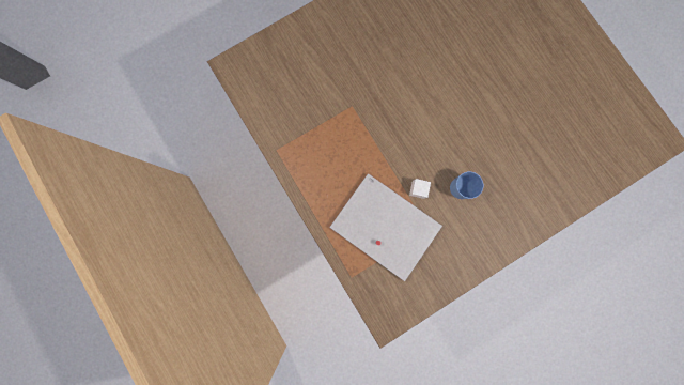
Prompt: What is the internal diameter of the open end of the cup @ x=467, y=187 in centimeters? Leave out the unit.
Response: 6

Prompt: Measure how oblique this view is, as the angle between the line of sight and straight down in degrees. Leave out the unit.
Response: 6

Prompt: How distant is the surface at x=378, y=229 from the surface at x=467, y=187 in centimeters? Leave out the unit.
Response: 22

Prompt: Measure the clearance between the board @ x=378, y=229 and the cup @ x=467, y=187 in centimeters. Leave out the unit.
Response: 7

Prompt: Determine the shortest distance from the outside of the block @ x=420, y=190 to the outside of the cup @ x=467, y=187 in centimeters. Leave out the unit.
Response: 5

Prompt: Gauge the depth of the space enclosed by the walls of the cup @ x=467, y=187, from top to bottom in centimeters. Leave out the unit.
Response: 5

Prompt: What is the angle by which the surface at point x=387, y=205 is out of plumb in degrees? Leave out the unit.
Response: 90

